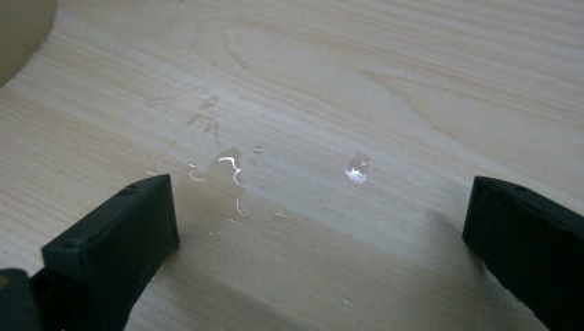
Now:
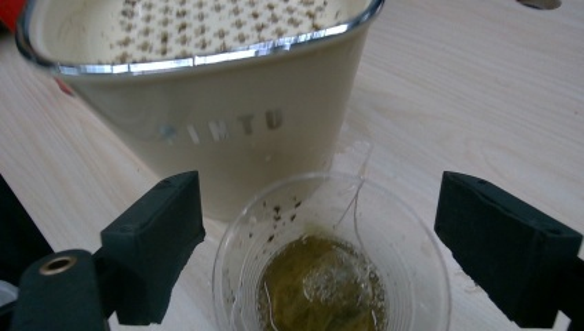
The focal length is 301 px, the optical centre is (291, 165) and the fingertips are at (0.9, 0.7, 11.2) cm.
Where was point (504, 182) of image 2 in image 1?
[248, 71]
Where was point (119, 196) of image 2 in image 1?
out of view
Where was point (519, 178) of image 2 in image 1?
[274, 62]
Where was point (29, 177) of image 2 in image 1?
out of view
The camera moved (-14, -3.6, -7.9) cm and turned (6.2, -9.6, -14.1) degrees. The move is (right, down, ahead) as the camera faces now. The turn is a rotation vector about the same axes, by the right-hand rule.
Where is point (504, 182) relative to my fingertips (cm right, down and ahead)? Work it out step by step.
Same point in image 1: (248, 71)
Lens distortion: small
Corrected for the turn = (248, 71) rotated by (-6.2, 9.6, 14.1) degrees = (318, 105)
Shift in x = 318 - 504 = -186 px
Pixels from centre = 318 - 291 = 27 px
Depth = (focal length × move right - pixels from centre × move ahead) / shift = (301 × (-14) - 27 × (-7.9)) / (-186) = (-4214 - (-213.3)) / (-186) = -4000.7 / (-186) = 21.5 cm
Right of the camera ≈ 15.4 cm
Down from the camera ≈ 1.3 cm
Offset = (right, down, depth) - fingertips = (15.4, 1.3, 21.5) - (0.9, 0.7, 11.2) = (14.5, 0.6, 10.3) cm
Between the fingers? no
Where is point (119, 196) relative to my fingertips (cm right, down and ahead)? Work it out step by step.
Same point in image 1: out of view, so can't triangulate
Estimated depth ≈ 21.4 cm
Right of the camera ≈ -12.4 cm
Down from the camera ≈ 2.3 cm
Offset = (right, down, depth) - fingertips = (-12.4, 2.3, 21.4) - (0.9, 0.7, 11.2) = (-13.3, 1.6, 10.2) cm
Between the fingers? no
